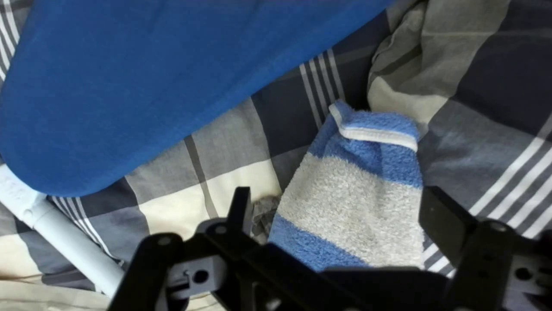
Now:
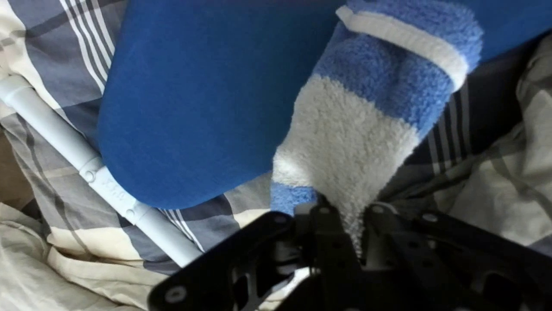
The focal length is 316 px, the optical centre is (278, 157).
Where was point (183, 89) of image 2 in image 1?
[82, 70]
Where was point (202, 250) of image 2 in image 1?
[109, 254]
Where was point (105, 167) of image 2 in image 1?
[4, 165]
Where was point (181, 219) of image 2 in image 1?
[84, 216]
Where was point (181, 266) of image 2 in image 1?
[82, 272]
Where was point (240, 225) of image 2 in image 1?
[147, 218]
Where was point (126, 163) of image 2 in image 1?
[22, 148]
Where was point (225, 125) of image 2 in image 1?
[121, 102]
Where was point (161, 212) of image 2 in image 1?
[62, 212]
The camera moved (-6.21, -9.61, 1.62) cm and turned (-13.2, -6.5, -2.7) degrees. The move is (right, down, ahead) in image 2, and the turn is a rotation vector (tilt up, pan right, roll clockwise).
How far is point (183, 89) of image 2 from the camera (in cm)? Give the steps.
Same point in image 1: (82, 70)
Lens distortion: small
Corrected for the turn = (82, 70) rotated by (13.2, 6.5, 2.7) degrees = (119, -16)
Parallax in y = -16 - 89 = -105 px
Pixels from centre = -16 - 157 = -173 px
Depth = (focal length · move down - pixels from centre · move ahead) / parallax = (316 · (-9.61) - (-173) · 1.62) / (-105) = (-3036.76 - (-280.26)) / (-105) = -2756.5 / (-105) = 26.3 cm
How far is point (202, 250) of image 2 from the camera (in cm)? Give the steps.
Same point in image 1: (109, 254)
Lens distortion: small
Corrected for the turn = (109, 254) rotated by (13.2, 6.5, 2.7) degrees = (156, 169)
Parallax in y = 169 - 250 = -81 px
Pixels from centre = 169 - 157 = 12 px
Depth = (focal length · move down - pixels from centre · move ahead) / parallax = (316 · (-9.61) - 12 · 1.62) / (-81) = (-3036.76 - 19.44) / (-81) = -3056.2 / (-81) = 37.7 cm
